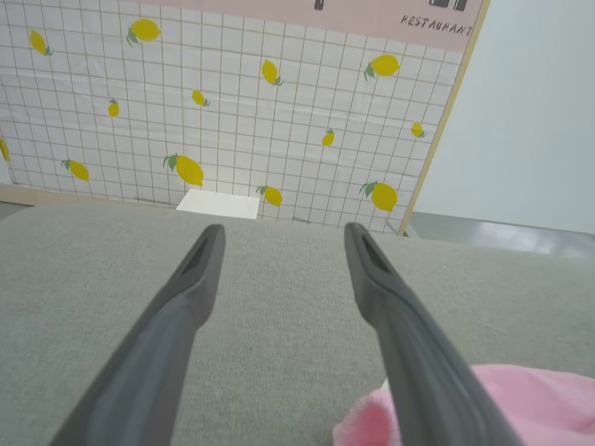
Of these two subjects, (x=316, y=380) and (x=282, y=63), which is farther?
(x=282, y=63)

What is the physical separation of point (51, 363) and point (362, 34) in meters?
0.808

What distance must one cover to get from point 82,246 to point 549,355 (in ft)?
1.517

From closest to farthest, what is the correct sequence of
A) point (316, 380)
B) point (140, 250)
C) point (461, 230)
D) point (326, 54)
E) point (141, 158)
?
point (316, 380) < point (140, 250) < point (326, 54) < point (141, 158) < point (461, 230)

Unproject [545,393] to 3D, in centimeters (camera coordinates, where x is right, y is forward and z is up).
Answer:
(17.8, 22.8, -12.3)

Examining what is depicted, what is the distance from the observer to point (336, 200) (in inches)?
36.48

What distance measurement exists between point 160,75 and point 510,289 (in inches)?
32.31

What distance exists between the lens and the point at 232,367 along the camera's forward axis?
216 mm

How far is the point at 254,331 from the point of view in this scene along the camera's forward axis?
246mm

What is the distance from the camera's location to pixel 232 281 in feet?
0.952

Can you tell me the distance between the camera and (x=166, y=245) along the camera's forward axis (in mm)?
324

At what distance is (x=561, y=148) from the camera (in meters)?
1.035

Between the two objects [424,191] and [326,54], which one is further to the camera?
[424,191]

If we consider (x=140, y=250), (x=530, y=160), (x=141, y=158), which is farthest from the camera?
(x=530, y=160)

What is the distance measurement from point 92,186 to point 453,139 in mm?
1156

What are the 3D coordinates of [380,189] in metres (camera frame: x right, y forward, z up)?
(0.243, 0.913, 0.100)

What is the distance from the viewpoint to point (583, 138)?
1018 millimetres

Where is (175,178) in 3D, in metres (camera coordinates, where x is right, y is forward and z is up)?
(-0.364, 0.869, 0.134)

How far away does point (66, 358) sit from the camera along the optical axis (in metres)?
0.199

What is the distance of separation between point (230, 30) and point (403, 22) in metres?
0.403

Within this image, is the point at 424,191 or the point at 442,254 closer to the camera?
the point at 442,254

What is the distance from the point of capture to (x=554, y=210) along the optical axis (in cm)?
116.4

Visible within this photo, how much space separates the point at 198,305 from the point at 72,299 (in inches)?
9.28
